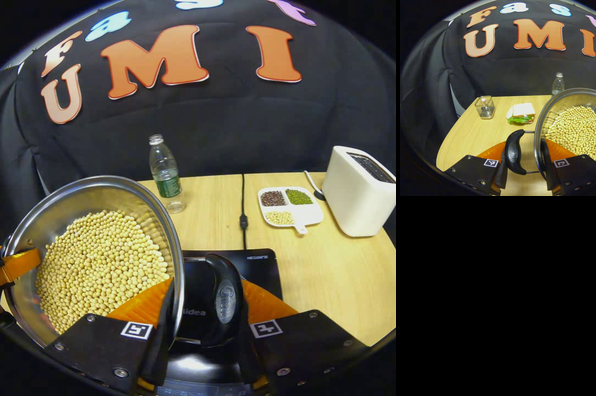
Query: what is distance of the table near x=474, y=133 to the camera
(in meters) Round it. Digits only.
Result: 0.39
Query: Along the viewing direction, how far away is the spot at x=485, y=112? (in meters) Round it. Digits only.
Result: 0.46
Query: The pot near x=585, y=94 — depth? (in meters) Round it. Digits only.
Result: 0.13
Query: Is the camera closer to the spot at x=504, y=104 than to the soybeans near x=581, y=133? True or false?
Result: false
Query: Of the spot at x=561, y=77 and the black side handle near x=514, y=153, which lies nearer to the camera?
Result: black side handle near x=514, y=153
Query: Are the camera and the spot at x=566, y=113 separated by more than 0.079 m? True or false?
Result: true
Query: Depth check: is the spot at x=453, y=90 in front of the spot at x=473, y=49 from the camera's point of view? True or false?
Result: false
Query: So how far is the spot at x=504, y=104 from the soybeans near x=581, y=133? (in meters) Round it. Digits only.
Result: 0.47
